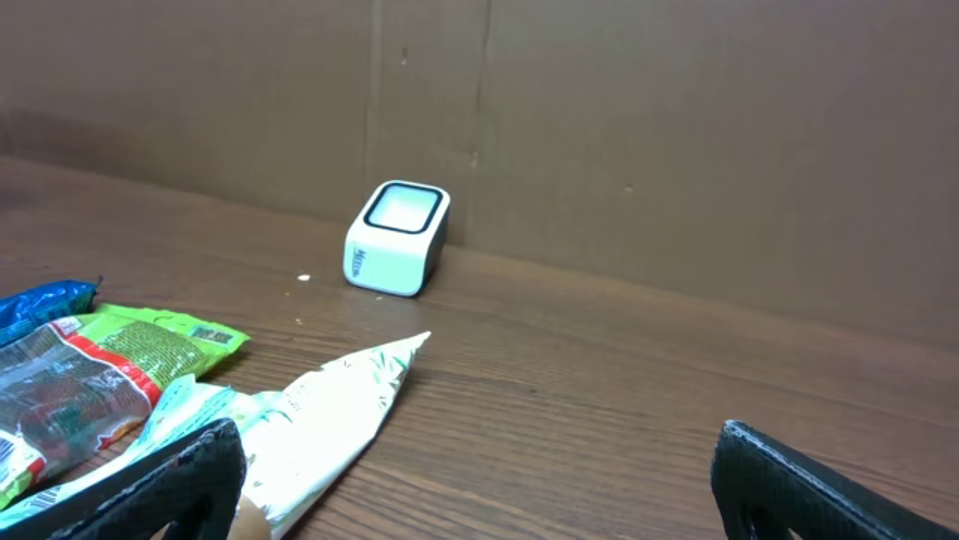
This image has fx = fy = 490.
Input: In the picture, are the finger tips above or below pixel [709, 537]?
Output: The finger tips appear above pixel [709, 537] in the picture.
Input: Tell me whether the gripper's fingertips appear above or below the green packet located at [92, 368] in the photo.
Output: In the photo, the gripper's fingertips are below the green packet located at [92, 368].
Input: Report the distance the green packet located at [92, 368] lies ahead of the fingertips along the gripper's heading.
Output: Something like 0.188 meters.
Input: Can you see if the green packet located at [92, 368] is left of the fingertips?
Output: Yes
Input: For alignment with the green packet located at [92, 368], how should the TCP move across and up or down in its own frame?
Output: Move 0.254 meters to the left and 0.121 meters down.
